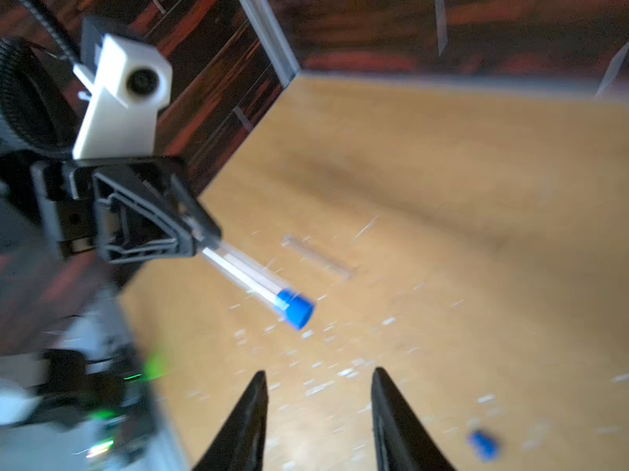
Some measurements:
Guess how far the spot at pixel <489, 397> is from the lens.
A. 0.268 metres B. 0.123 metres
A.
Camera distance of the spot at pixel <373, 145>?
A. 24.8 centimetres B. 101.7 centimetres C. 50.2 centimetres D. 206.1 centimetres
C.
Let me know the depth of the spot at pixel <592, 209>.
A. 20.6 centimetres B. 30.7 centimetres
B.
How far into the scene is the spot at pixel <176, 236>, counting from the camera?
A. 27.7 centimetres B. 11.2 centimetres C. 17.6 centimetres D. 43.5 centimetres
C.
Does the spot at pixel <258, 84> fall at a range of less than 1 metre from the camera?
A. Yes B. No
A.
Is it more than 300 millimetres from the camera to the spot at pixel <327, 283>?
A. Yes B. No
A.
